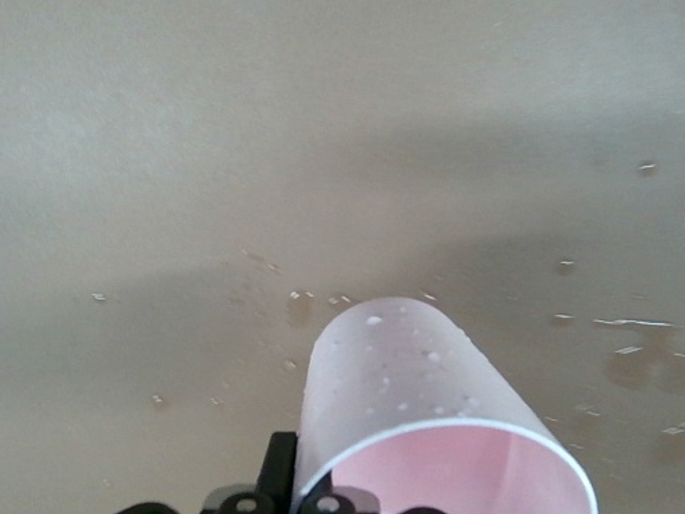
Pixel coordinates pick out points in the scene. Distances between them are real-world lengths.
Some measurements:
est. distance the spot at (418, 372) to the spot at (606, 432): 317 mm
lens-to-spot at (36, 411) distance: 349 mm
the spot at (599, 415) depth estimate: 381 mm
the spot at (418, 372) depth estimate: 135 mm
lens-to-spot at (230, 151) distance: 324 mm
the spot at (487, 87) depth (from camera): 327 mm
